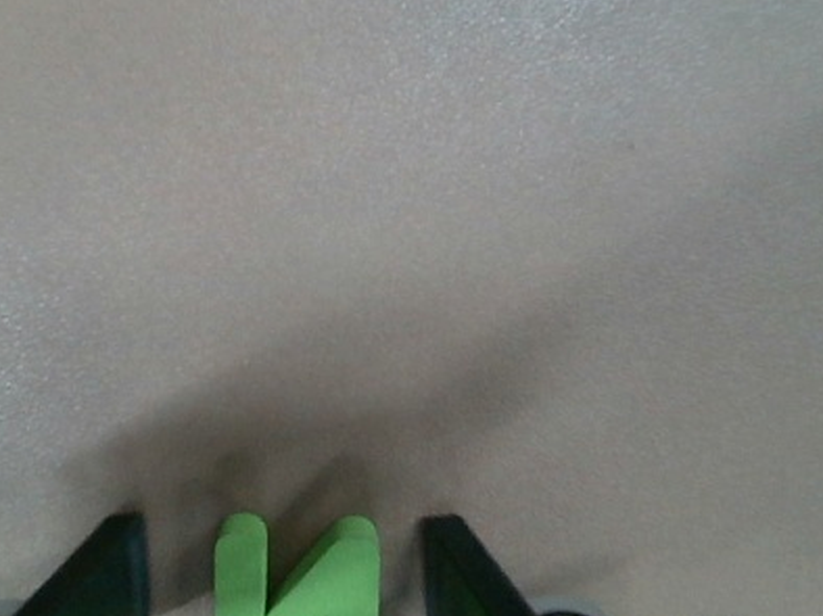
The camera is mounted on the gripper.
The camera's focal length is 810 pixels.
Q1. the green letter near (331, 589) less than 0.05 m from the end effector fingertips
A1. Yes.

